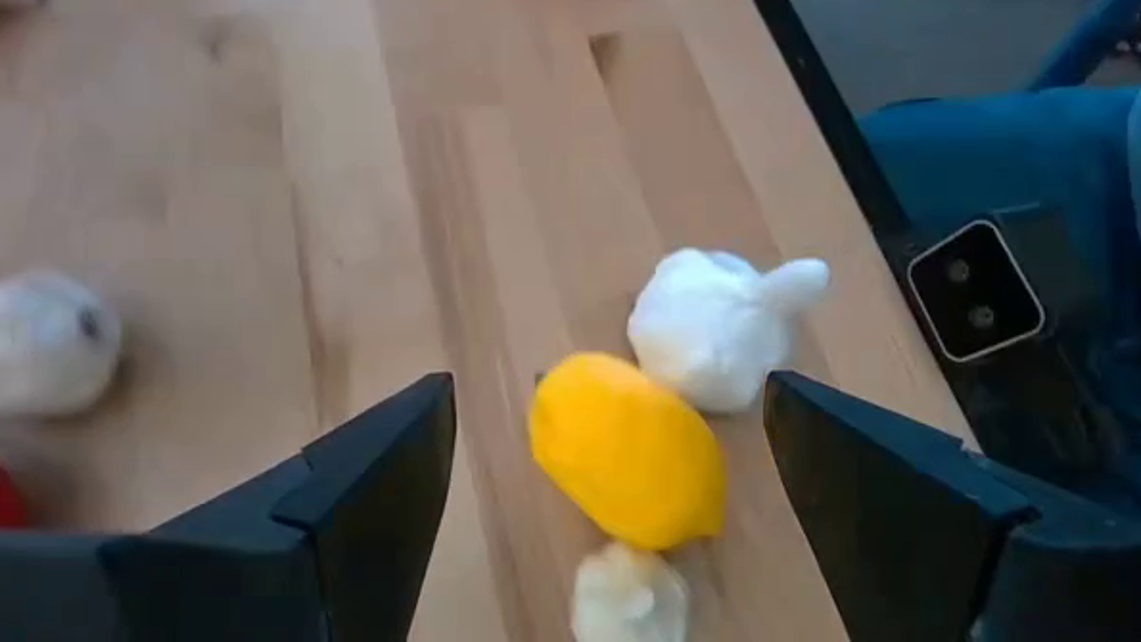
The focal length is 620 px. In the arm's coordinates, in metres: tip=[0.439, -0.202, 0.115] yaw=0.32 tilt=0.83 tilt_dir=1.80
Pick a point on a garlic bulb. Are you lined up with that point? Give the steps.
Garlic bulb: at (631, 595)
Spot straight below the gripper: (561, 498)
Error right in the image ≈ 0.020 m
Error up in the image ≈ -0.026 m
Image right, in the arm's axes = (cos(yaw), sin(yaw)) = (cos(0.32), sin(0.32)) = (0.949, 0.315)
Image up, in the arm's axes = (-sin(yaw), cos(yaw)) = (-0.315, 0.949)
Move = error right × image right + error up × image up = 0.020 × (0.949, 0.315) + (-0.026) × (-0.315, 0.949) = (0.027, -0.018) m
New position = tip + move = (0.439, -0.202) + (0.027, -0.018) = (0.466, -0.220) m
Distance to move = √(0.027² + (-0.018)²) = 0.032 m
Lined up (within 0.02 m)? 0.032 ≥ 0.02, so no
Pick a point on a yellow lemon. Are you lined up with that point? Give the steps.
Yellow lemon: at (622, 439)
Spot straight below the gripper: (561, 498)
Error right in the image ≈ 0.015 m
Error up in the image ≈ 0.013 m
Image right, in the arm's axes = (cos(yaw), sin(yaw)) = (cos(0.32), sin(0.32)) = (0.949, 0.315)
Image up, in the arm's axes = (-sin(yaw), cos(yaw)) = (-0.315, 0.949)
Move = error right × image right + error up × image up = 0.015 × (0.949, 0.315) + 0.013 × (-0.315, 0.949) = (0.010, 0.017) m
New position = tip + move = (0.439, -0.202) + (0.010, 0.017) = (0.449, -0.185) m
Distance to move = √(0.010² + 0.017²) = 0.01972 m
Lined up (within 0.02 m)? 0.01972 < 0.02, so yes
